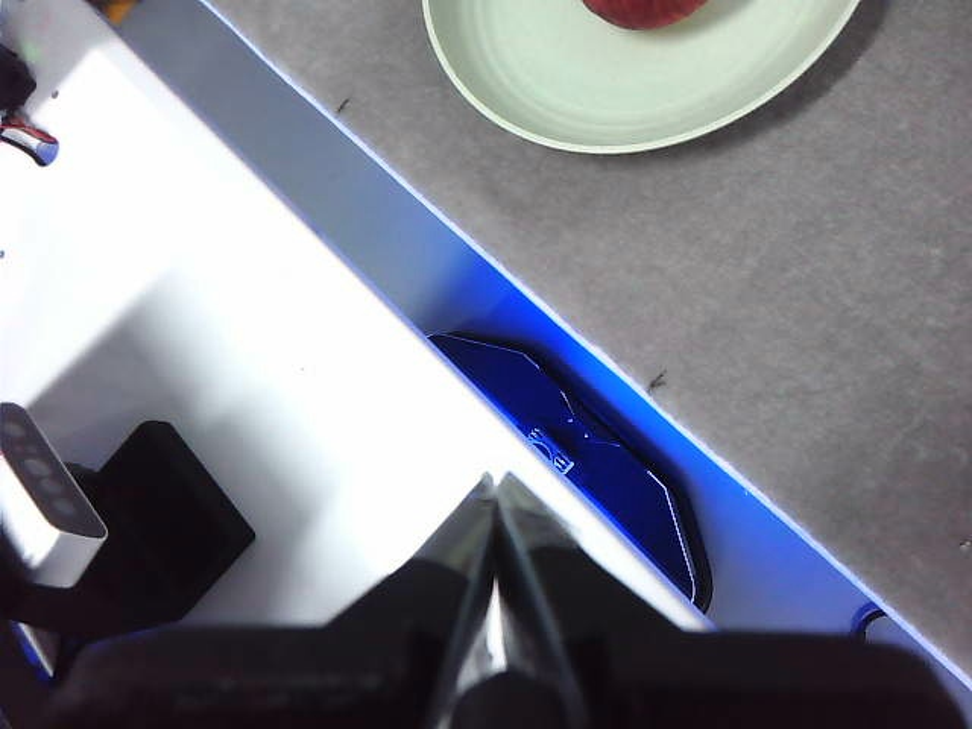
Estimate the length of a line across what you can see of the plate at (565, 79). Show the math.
True size ≈ 15.2 cm
Edge pixels: (450, 76), (798, 76)
Size in pixels = 798 - 450 = 348 px
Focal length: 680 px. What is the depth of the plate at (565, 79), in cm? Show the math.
Distance = focal length · true size / size in pixels = 680 · 15.2 / 348 = 29.7 cm
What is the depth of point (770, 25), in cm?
29.8
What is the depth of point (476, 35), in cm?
34.4
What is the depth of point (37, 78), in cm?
44.3
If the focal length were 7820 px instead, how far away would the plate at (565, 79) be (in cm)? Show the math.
Distance = focal length · true size / size in pixels = 7820 · 15.2 / 348 = 341.6 cm
